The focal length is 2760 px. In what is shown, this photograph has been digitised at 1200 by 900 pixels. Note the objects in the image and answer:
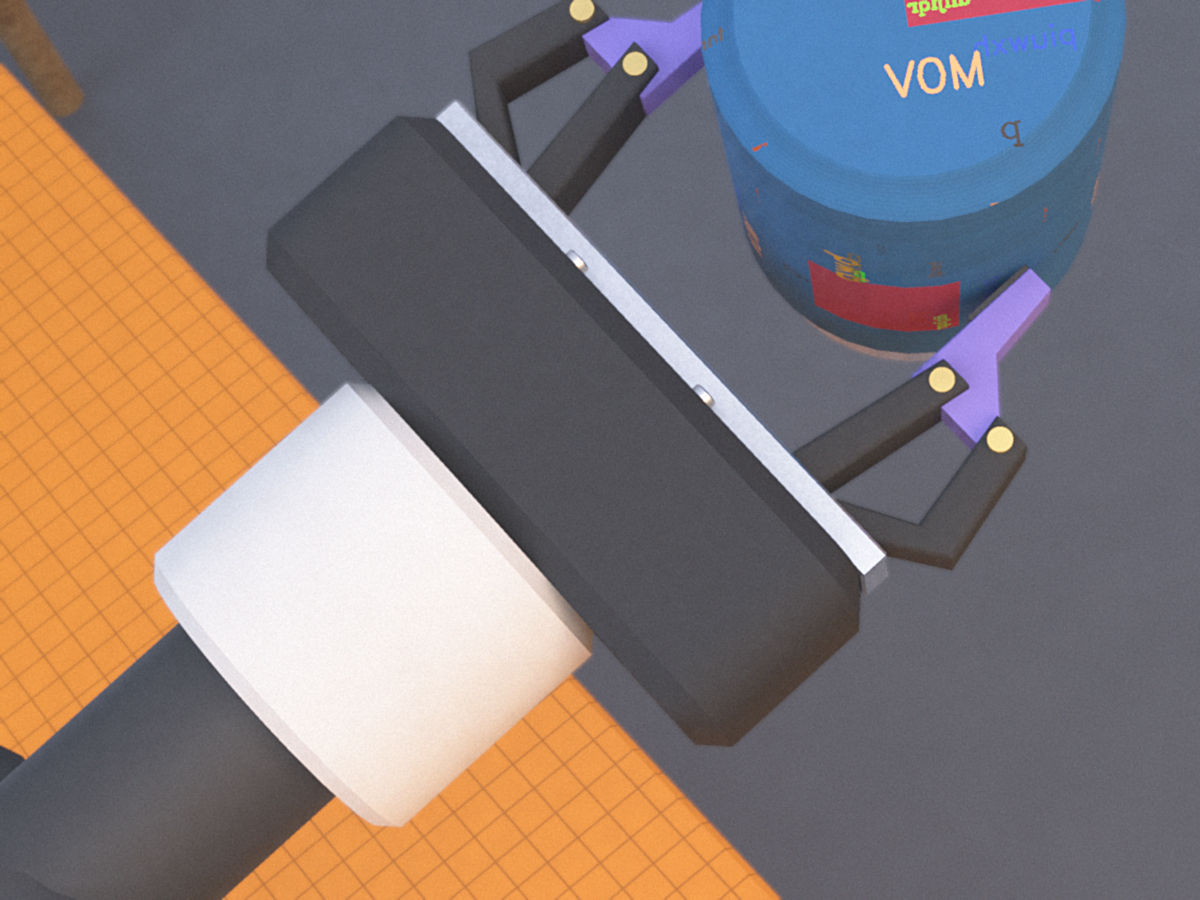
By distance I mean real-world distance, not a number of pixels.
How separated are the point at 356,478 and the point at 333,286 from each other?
3.7cm

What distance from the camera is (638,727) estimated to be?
1.522 m

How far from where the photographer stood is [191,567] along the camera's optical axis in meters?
0.484

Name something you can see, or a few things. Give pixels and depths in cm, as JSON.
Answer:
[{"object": "jar", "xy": [911, 151], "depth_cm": 45.1}]

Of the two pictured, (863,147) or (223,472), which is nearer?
(863,147)

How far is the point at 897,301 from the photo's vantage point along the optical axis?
0.506m

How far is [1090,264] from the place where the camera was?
1617mm

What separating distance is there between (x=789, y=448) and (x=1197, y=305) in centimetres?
24.7

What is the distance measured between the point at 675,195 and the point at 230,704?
1.275 meters

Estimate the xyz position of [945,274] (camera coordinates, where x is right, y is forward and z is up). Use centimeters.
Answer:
(6.1, 48.8, 3.1)

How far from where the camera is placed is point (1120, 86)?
1.688m

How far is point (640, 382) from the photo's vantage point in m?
0.482

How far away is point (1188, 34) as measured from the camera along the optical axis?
1697mm

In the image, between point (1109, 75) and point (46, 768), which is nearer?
point (1109, 75)

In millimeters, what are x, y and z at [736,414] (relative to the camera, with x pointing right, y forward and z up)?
(24, 494, 6)

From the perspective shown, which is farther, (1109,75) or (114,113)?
(114,113)

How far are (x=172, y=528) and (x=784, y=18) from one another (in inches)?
15.18

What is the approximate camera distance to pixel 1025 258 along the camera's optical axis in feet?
1.634
